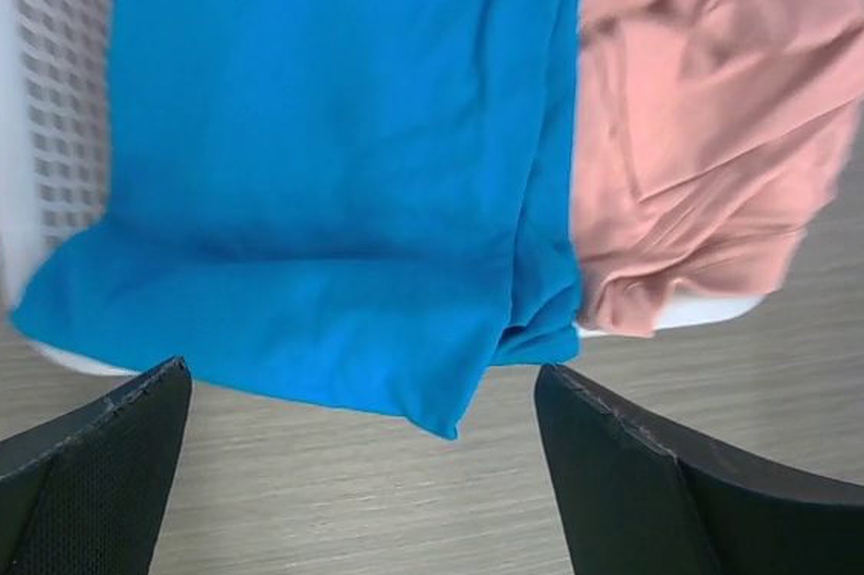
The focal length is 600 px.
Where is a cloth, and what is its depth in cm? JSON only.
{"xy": [335, 224], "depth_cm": 26.2}
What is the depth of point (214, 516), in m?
0.36
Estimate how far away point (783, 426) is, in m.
0.42
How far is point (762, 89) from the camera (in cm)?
26.5
